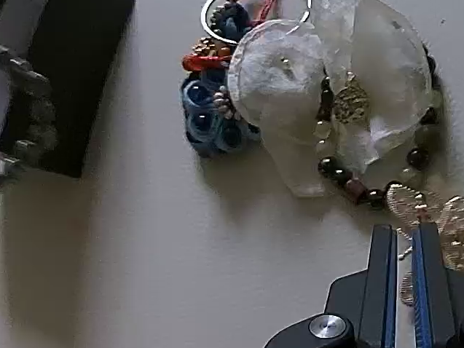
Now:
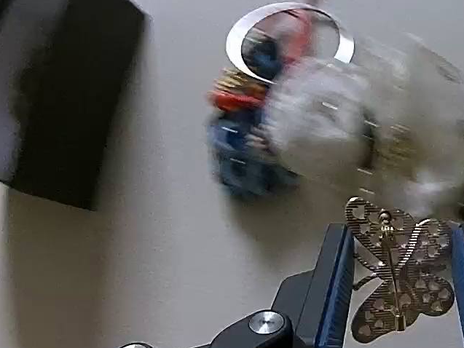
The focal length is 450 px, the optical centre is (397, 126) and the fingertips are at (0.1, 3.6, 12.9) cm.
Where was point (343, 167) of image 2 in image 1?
[301, 119]
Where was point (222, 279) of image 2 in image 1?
[190, 236]
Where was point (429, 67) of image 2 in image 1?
[379, 18]
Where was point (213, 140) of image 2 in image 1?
[183, 101]
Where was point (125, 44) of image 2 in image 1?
[115, 22]
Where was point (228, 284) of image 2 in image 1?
[195, 241]
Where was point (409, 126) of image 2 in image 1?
[359, 75]
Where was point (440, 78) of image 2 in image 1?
[389, 27]
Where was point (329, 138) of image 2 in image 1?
[285, 91]
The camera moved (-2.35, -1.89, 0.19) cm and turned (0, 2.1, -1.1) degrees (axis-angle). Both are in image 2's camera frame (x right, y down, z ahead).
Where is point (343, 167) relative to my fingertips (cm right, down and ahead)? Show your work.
Same point in image 1: (301, 119)
Lens distortion: small
With the camera's turn undone = (301, 119) rotated by (0, -2.1, 1.1) degrees = (284, 117)
Parallax in x = 284 - 343 = -59 px
Pixels from centre = 284 - 397 = -113 px
Depth = (focal length · move right - pixels from centre · move ahead) / parallax = (450 · (-2.35) - (-113) · 0.19) / (-59) = (-1057.5 - (-21.47)) / (-59) = -1036.03 / (-59) = 17.6 cm
Right of the camera = (x - centre x) · depth / focal length = (343 - 397) · 17.6 / 450 = -2.1 cm
Down from the camera = (y - centre y) · depth / focal length = (167 - 126) · 17.6 / 450 = 1.6 cm
Offset = (right, down, depth) - fingertips = (-2.1, 1.6, 17.6) - (0.1, 3.6, 12.9) = (-2.2, -2.0, 4.7) cm
Is that point where the fingertips would close? no
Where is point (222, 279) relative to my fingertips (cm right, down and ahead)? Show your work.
Same point in image 1: (190, 236)
Lens distortion: too large to triangulate
Estimated depth ≈ 17.1 cm
Right of the camera ≈ -7.4 cm
Down from the camera ≈ 6.4 cm
Offset = (right, down, depth) - fingertips = (-7.4, 6.4, 17.1) - (0.1, 3.6, 12.9) = (-7.5, 2.8, 4.2) cm
Is that point where the fingertips would close? no
